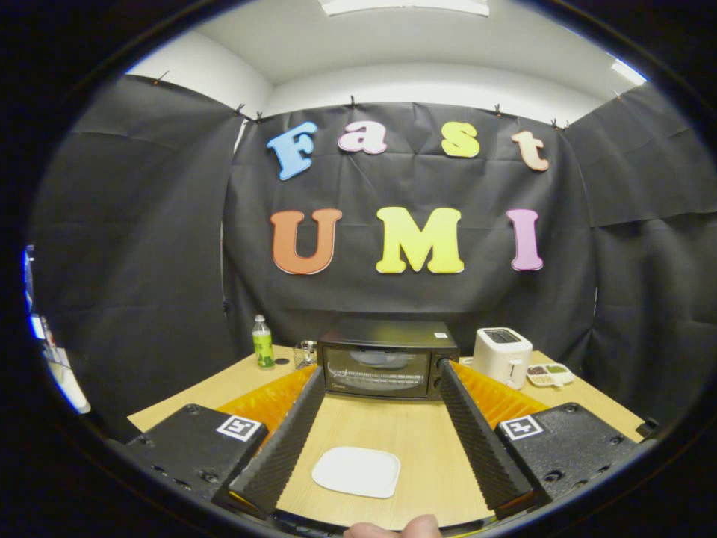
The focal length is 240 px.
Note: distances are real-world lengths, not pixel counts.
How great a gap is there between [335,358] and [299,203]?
2.575ft

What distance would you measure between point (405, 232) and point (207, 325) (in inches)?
38.21

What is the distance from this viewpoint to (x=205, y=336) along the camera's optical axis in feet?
2.903

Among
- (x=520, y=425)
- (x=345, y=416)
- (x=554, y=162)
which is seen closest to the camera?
(x=520, y=425)

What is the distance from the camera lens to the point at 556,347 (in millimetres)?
801

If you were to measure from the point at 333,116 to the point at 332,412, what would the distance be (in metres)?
1.395

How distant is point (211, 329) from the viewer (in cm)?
92.3

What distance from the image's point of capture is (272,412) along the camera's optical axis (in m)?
0.086

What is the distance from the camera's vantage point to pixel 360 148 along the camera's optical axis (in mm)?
1008

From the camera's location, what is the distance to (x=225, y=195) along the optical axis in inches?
39.73

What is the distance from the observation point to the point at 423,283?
922 mm

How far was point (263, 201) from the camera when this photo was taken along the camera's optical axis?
3.430 feet

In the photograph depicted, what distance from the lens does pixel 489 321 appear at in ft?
2.862

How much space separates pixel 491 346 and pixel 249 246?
100.7cm

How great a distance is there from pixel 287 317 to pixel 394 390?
1.968ft

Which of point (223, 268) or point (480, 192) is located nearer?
point (480, 192)

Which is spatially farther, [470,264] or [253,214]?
[253,214]

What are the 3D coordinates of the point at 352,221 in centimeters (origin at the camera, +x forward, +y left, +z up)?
(100.2, 2.6, 22.6)

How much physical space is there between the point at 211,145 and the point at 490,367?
144.4 cm

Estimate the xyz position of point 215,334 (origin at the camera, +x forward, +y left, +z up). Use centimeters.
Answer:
(93.7, 65.9, -32.6)

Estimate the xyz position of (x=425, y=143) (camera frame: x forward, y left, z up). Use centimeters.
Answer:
(96.6, -29.1, 67.8)

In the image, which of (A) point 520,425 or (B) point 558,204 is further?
(B) point 558,204

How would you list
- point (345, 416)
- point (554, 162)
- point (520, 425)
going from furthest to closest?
point (554, 162) → point (345, 416) → point (520, 425)
